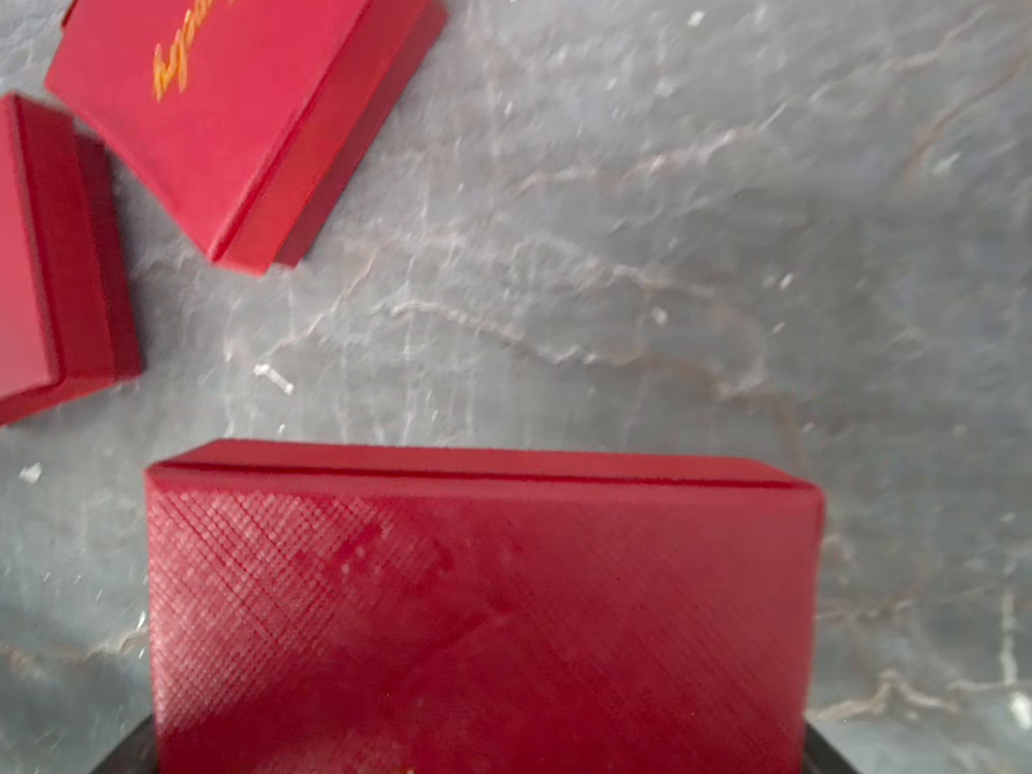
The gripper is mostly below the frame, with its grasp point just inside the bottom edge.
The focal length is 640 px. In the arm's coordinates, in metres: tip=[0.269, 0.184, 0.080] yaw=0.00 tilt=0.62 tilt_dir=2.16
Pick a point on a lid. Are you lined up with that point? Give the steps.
Lid: pixel (480, 624)
Where the gripper would land, going straight down: (470, 738)
Offset right in the image ≈ 0.008 m
Offset up in the image ≈ 0.022 m
Image right, in the arm's axes = (cos(yaw), sin(yaw)) = (cos(0.00), sin(0.00)) = (1.000, 0.000)
Image up, in the arm's axes = (-sin(yaw), cos(yaw)) = (0.000, 1.000)
Move = offset right × image right + offset up × image up = 0.008 × (1.000, 0.000) + 0.022 × (0.000, 1.000) = (0.008, 0.022) m
Goal = tip + move = (0.269, 0.184) + (0.008, 0.022) = (0.277, 0.206) m
Distance to move = √(0.008² + 0.022²) = 0.023 m
Lined up (within 0.02 m)? 0.023 ≥ 0.02, so no
